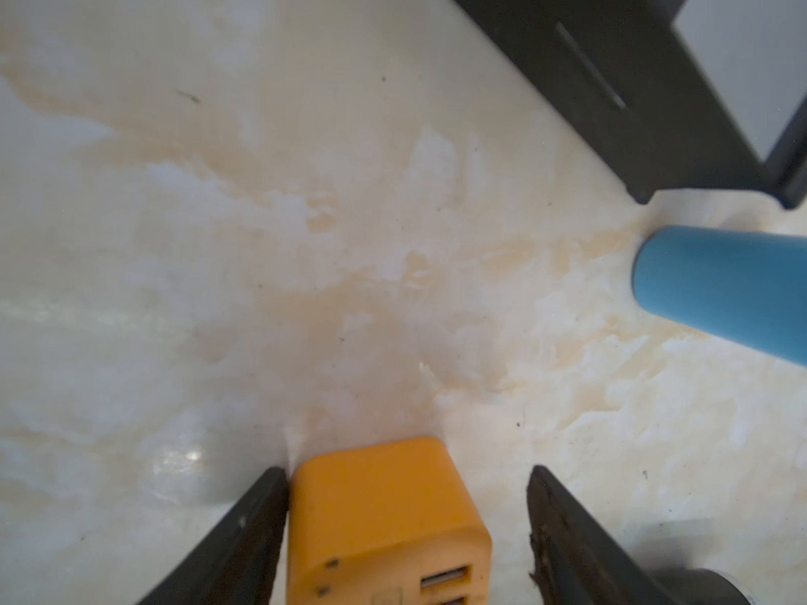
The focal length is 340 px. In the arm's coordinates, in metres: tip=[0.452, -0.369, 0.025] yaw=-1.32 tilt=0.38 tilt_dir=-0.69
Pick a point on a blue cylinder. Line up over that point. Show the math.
Blue cylinder: pixel (795, 297)
Where the gripper would land: (410, 486)
Error right in the picture ≈ 0.083 m
Error up in the picture ≈ 0.053 m
Picture right, in the arm's axes = (cos(yaw), sin(yaw)) = (cos(-1.32), sin(-1.32)) = (0.248, -0.969)
Picture up, in the arm's axes = (-sin(yaw), cos(yaw)) = (0.969, 0.248)
Move = error right × picture right + error up × picture up = 0.083 × (0.248, -0.969) + 0.053 × (0.969, 0.248) = (0.072, -0.067) m
New position = tip + move = (0.452, -0.369) + (0.072, -0.067) = (0.524, -0.436) m
Distance to move = √(0.072² + (-0.067)²) = 0.098 m
Lined up before the move (within 0.02 m)? 0.098 ≥ 0.02, so no
